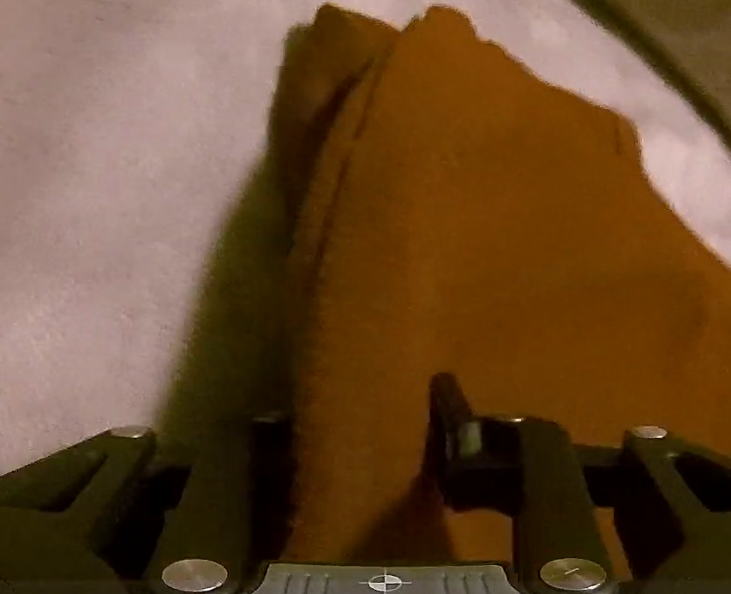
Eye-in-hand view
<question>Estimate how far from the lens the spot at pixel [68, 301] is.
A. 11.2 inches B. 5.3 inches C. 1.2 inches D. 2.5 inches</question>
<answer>B</answer>
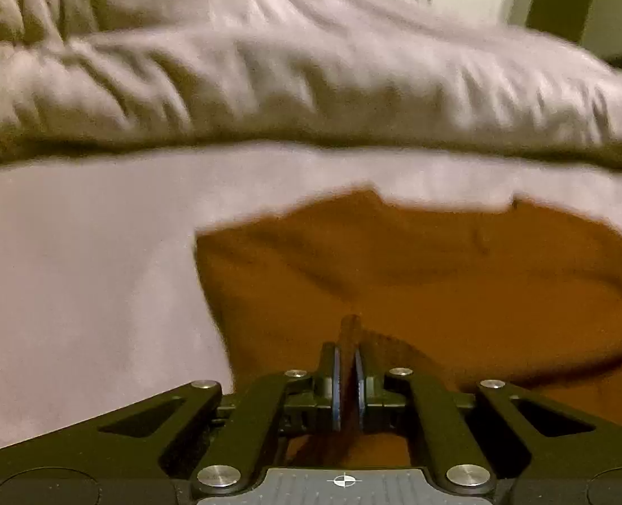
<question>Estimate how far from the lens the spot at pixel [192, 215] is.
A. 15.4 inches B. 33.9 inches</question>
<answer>A</answer>
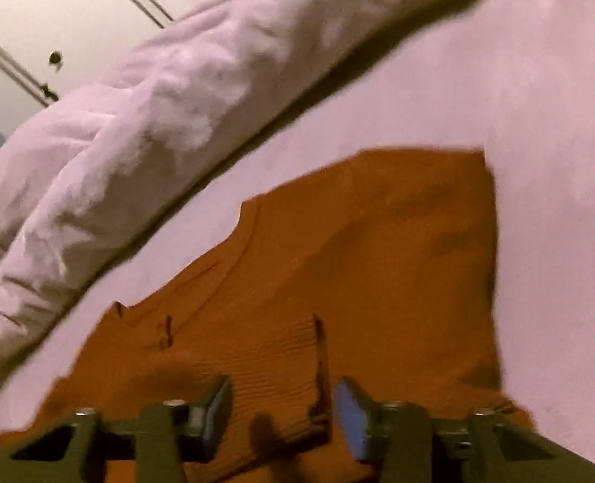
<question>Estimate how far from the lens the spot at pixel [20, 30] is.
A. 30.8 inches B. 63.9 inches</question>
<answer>B</answer>
